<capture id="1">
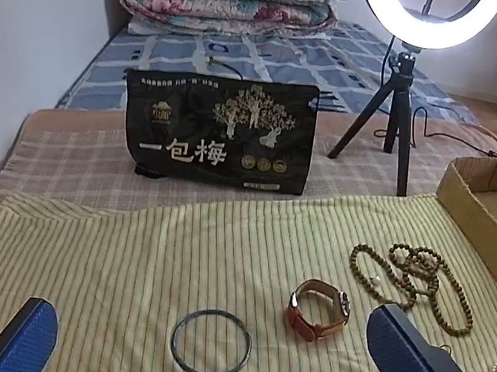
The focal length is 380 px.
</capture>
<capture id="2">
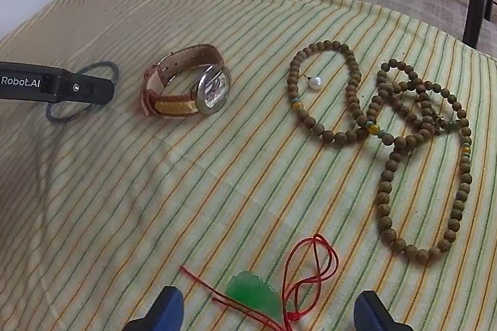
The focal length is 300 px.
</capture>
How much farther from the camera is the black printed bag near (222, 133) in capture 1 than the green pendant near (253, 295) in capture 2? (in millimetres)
329 mm
